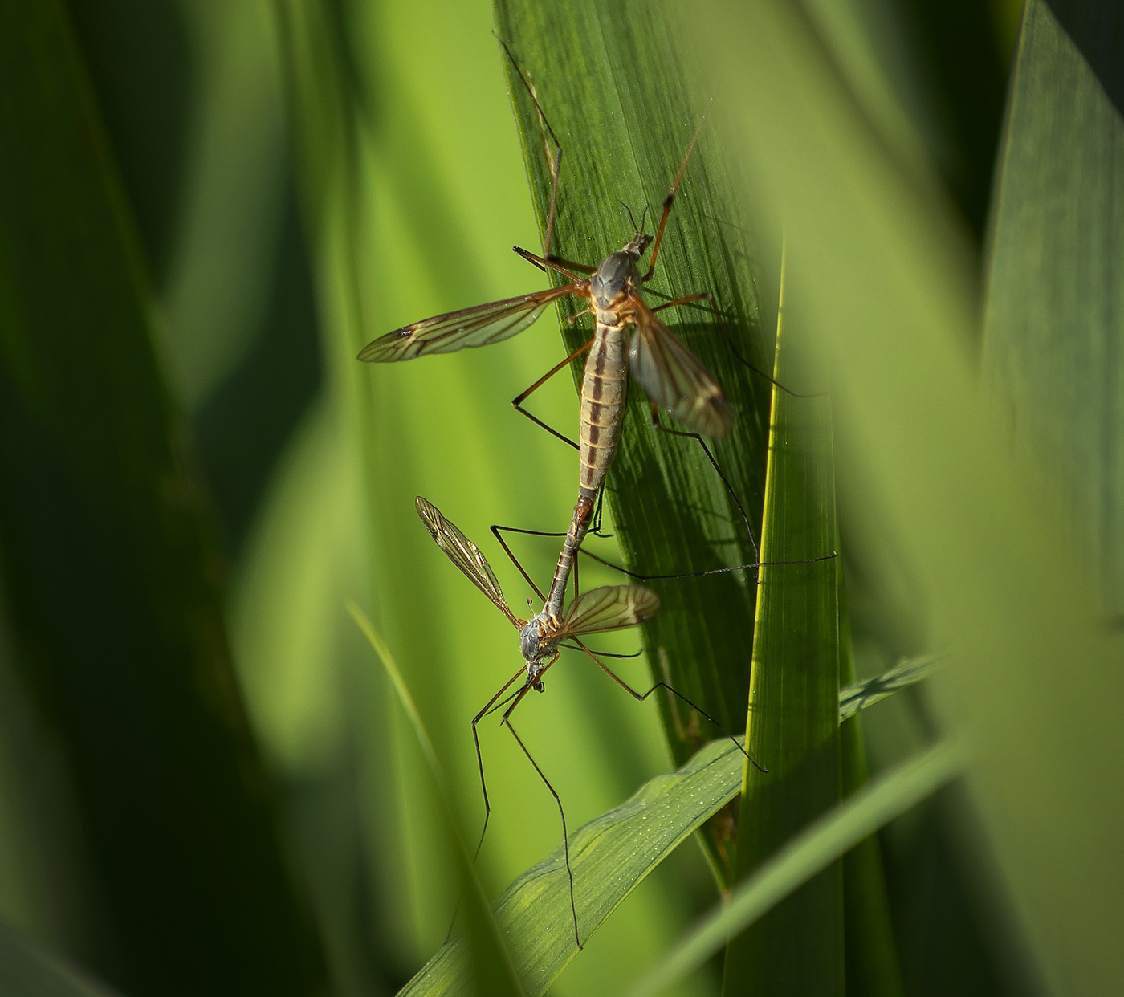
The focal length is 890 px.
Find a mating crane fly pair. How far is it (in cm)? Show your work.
Location: (601, 434)
Opposite edges: (514, 63), (575, 933)
Apparent span = √((575 - 514)² + (933 - 63)²) = 872 px
Actual span ≈ 6.7 cm
Distance from the camera = focal length · actual span / apparent span = 890 · 6.7 / 872 = 6.8 cm
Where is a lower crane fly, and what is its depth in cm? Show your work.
Location: (545, 644)
Opposite edges: (421, 496), (579, 948)
Apparent span = √((579 - 421)² + (948 - 496)²) = 479 px
Actual span ≈ 3.8 cm
Distance from the camera = focal length · actual span / apparent span = 890 · 3.8 / 479 = 7.1 cm
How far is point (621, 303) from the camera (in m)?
0.069
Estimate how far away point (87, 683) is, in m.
0.068
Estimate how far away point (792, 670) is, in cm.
5.2
